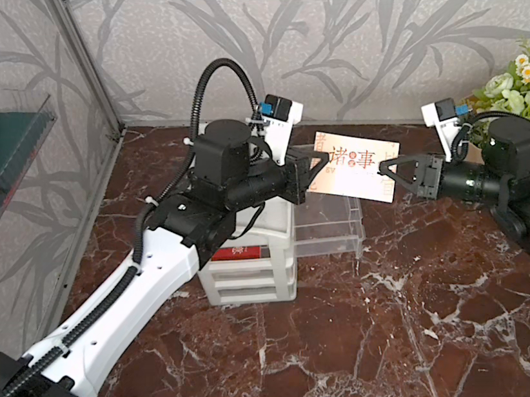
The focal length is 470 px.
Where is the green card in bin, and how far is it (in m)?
(13, 142), 0.698 m
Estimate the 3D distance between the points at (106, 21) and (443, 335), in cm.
95.6
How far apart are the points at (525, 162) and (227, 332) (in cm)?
61.0
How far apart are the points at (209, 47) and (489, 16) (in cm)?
63.5
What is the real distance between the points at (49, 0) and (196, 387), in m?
0.805
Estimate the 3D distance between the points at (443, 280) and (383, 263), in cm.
12.2
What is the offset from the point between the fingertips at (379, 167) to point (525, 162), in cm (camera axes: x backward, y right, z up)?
14.1, 16.7, 0.6
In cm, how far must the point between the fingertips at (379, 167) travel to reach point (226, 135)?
26.9
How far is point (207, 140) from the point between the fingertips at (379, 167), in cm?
28.6
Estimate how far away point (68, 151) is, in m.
1.072
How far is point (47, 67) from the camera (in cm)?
98.9
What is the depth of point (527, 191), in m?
0.628
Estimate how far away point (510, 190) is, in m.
0.615
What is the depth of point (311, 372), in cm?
84.5
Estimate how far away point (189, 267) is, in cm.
52.9
